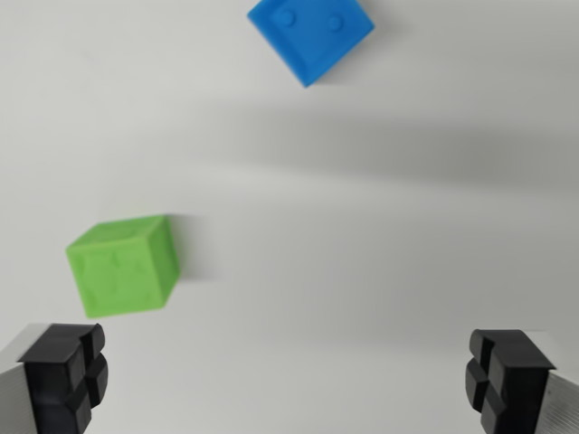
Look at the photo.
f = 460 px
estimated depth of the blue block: 10.8 in
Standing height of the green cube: 2.1 in
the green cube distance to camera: 12.2 in
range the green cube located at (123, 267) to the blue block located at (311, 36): 7.5 in
